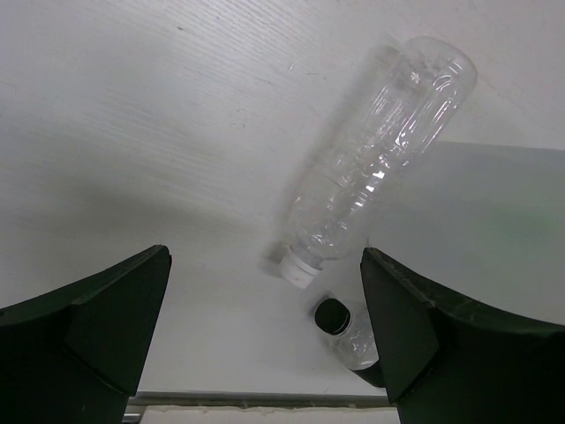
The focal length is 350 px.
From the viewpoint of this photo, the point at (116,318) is 0.103m away.
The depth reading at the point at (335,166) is 0.300m.
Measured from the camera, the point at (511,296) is 0.205m away.
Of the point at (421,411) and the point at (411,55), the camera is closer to the point at (421,411).
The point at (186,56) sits 0.228m from the camera.
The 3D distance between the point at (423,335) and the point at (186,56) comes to 0.218m.
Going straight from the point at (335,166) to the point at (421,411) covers 0.232m.
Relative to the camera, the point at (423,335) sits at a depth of 0.087m.
